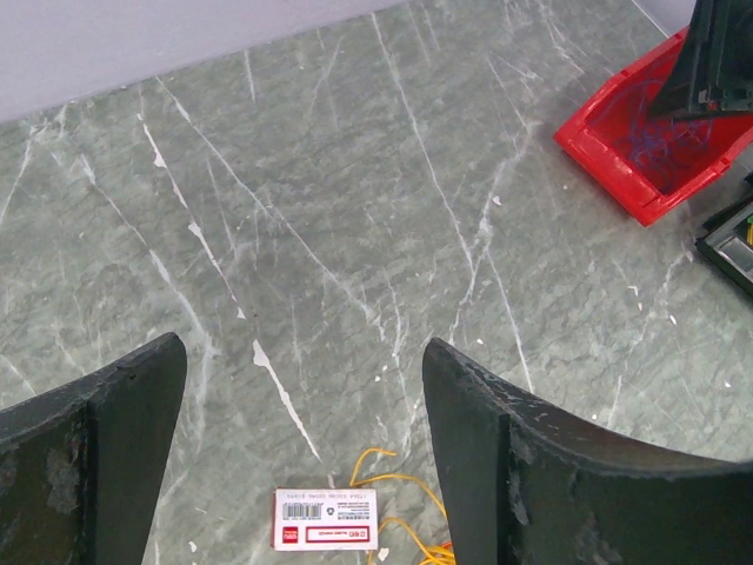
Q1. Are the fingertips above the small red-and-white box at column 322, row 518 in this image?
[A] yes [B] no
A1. A

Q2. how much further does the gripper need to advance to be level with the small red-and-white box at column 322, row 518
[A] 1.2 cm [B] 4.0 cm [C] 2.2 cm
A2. A

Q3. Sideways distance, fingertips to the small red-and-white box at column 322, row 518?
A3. 0.6 cm right

